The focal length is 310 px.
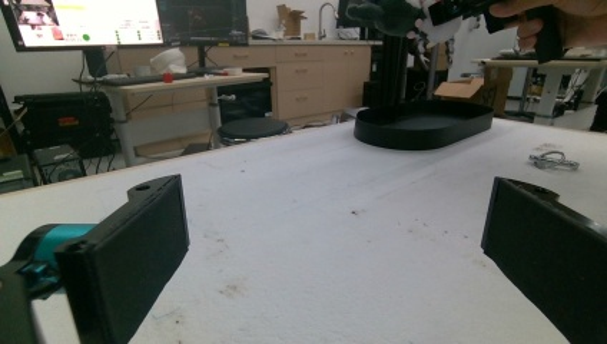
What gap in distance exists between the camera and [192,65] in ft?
6.589

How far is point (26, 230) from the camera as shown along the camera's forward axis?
0.256 m

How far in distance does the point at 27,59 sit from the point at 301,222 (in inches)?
118.48

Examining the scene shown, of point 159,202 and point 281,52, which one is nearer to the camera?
point 159,202

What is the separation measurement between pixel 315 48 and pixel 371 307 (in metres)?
3.005

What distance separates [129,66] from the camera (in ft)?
6.854

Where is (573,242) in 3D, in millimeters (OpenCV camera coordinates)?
(55, 14, 63)

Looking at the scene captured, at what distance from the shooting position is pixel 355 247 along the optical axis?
0.749ft

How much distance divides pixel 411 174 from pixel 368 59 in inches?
128.29

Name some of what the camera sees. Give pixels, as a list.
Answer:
- tray [430,125]

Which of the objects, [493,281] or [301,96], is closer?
[493,281]

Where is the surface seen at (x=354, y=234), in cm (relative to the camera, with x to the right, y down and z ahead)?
(3.9, 4.9, 24.3)

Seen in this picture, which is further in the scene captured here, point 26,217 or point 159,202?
point 26,217

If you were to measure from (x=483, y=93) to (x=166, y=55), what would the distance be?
1.970 m

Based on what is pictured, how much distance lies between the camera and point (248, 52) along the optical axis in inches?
99.86

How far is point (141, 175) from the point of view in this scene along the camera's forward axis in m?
0.361

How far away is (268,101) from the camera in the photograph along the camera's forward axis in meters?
2.923

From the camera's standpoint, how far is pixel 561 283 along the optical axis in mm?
66
